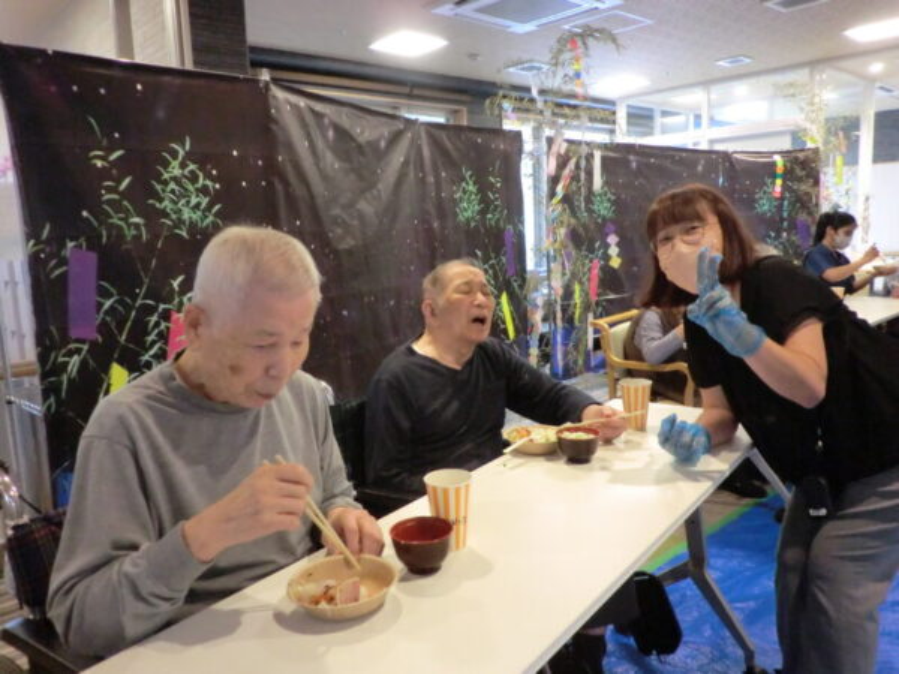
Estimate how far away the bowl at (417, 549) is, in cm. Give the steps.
Edges: (390, 536), (451, 536)
Real span ≈ 10.1 cm
Span in pixels = 451 - 390 = 61 px
Focal length ≈ 670 px
Depth = focal length × real span / span in pixels = 670 × 10.1 / 61 = 110.9 cm
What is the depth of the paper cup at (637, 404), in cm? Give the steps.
Edges: (634, 377), (634, 430)
Real span ≈ 14.0 cm
Span in pixels = 430 - 377 = 53 px
Depth = focal length × real span / span in pixels = 670 × 14.0 / 53 = 177.0 cm
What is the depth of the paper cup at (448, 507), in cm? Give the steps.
Edges: (451, 468), (451, 551)
Real span ≈ 14.5 cm
Span in pixels = 551 - 468 = 83 px
Depth = focal length × real span / span in pixels = 670 × 14.5 / 83 = 117.0 cm
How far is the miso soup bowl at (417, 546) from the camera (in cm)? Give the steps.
Edges: (390, 537), (451, 537)
Real span ≈ 10.0 cm
Span in pixels = 451 - 390 = 61 px
Depth = focal length × real span / span in pixels = 670 × 10.0 / 61 = 109.8 cm
